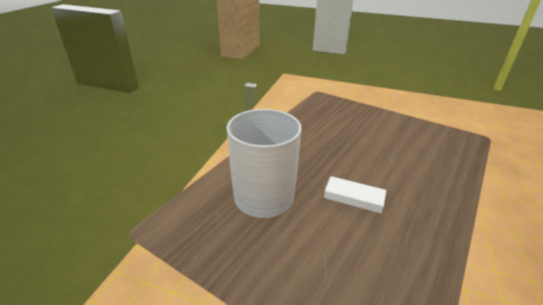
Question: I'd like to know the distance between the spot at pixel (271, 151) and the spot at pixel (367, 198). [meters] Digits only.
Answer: 0.130

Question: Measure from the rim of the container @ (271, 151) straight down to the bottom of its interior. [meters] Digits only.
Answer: 0.088

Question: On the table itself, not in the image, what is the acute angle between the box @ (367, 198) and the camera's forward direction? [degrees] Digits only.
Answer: 69

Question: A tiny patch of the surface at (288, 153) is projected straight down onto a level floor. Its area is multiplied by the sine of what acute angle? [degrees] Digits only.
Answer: 1

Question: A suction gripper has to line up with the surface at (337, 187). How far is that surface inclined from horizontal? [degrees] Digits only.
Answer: 0

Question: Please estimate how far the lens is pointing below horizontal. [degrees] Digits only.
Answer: 35

